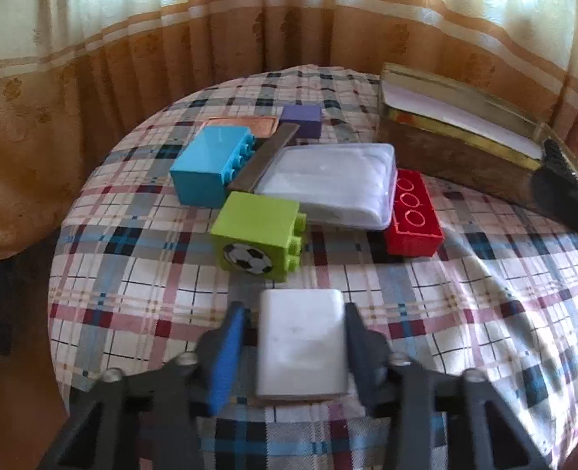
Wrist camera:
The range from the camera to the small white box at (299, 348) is 9.7 centimetres.
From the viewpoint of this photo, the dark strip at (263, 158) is 17.3 centimetres away.
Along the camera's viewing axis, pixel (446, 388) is 6.1 centimetres out.
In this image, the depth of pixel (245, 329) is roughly 11.8 centimetres.
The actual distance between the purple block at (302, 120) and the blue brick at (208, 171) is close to 11.6 centimetres.
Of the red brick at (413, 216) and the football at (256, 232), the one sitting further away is the red brick.
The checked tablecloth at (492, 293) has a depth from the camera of 12.8 centimetres.
